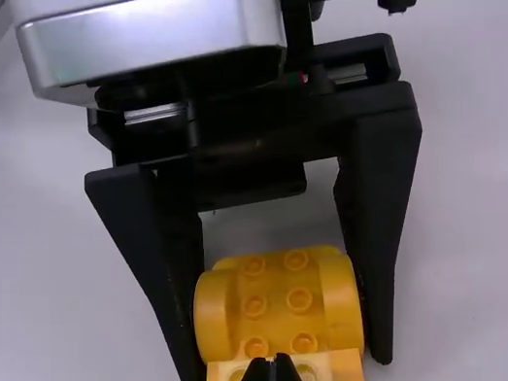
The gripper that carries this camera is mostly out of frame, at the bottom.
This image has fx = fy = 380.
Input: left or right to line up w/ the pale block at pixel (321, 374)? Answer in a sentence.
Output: I'm going with right.
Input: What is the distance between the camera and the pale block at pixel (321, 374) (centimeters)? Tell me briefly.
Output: Depth: 10.3 centimetres.
